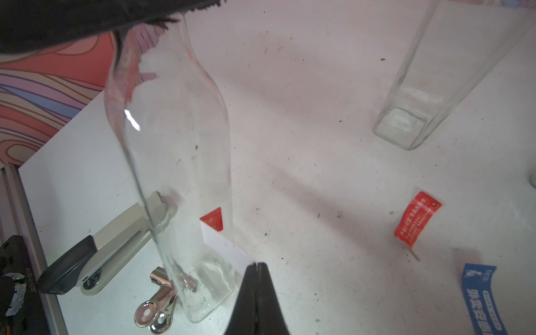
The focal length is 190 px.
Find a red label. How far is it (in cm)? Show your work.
Location: (423, 207)
Endpoints: (400, 239), (431, 197)
Apparent size = sqrt((431 - 400)**2 + (239 - 197)**2) = 52 px
Physical size ~ 5.4 cm
Distance = focal length * physical size / apparent size = 190 * 5.4 / 52 = 19.7 cm
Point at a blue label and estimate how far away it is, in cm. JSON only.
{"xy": [477, 275], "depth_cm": 16.9}
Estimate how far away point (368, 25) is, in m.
0.335
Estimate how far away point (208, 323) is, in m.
0.205
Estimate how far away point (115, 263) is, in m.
0.250
